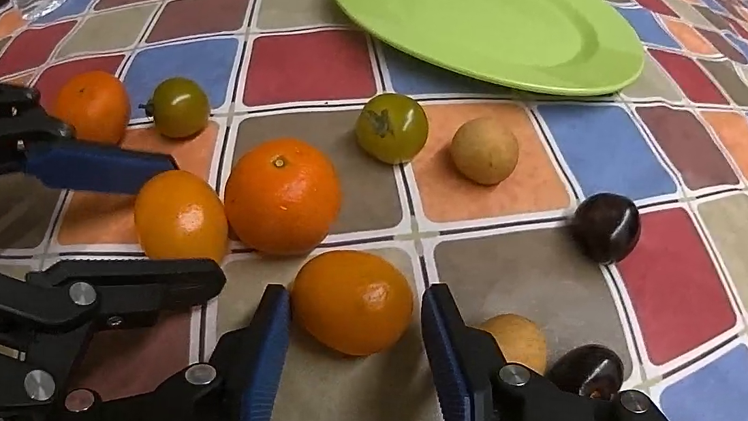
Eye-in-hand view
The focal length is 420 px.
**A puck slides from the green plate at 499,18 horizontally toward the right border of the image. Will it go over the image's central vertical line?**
No

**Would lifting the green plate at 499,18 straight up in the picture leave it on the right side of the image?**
Yes

